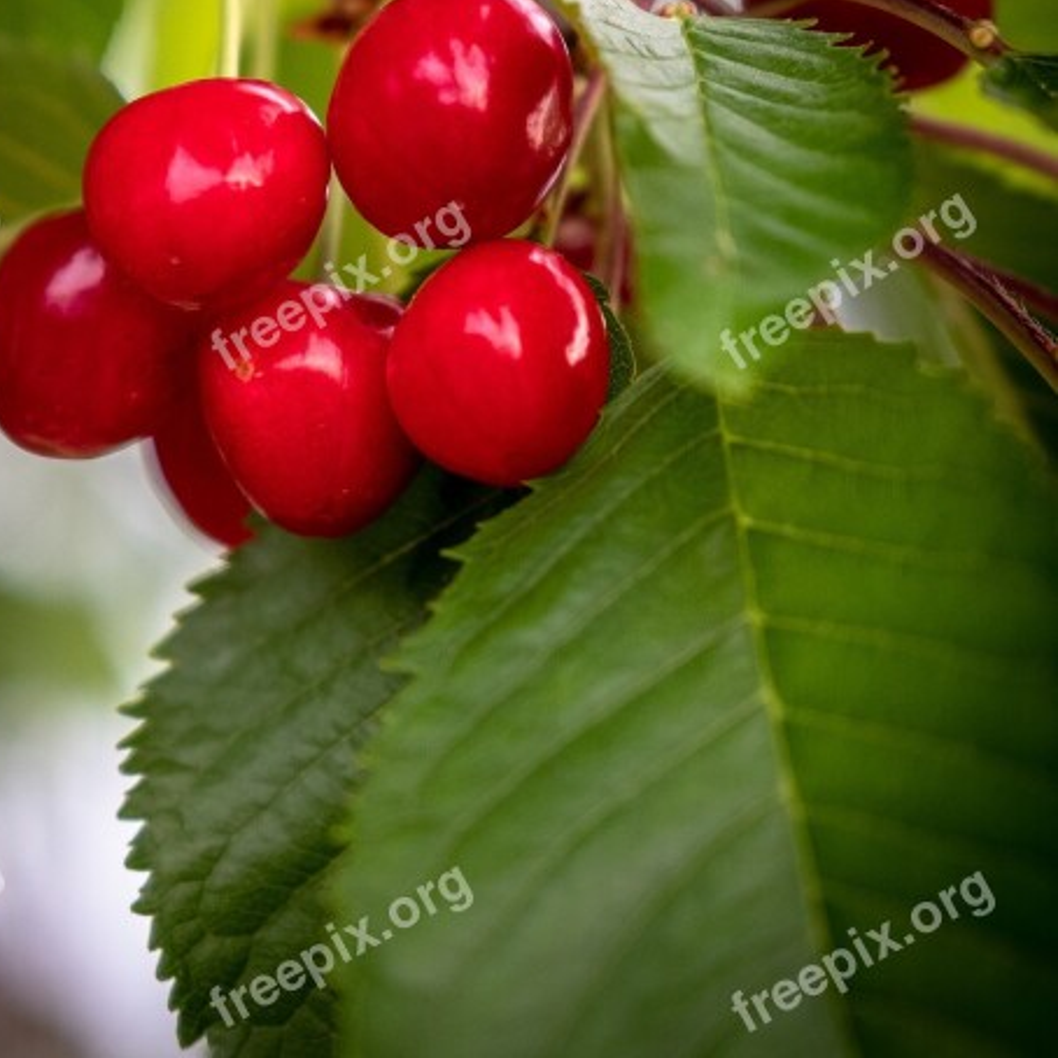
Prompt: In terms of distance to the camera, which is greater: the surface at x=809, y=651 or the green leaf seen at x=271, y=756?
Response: the green leaf seen at x=271, y=756

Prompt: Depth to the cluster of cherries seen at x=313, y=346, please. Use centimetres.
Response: 20 centimetres

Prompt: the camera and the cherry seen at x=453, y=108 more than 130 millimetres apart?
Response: yes

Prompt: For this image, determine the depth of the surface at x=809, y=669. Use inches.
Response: 7 inches

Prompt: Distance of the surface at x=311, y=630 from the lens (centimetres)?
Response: 22 centimetres

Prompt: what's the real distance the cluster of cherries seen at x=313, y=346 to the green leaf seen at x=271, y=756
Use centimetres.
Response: 4 centimetres

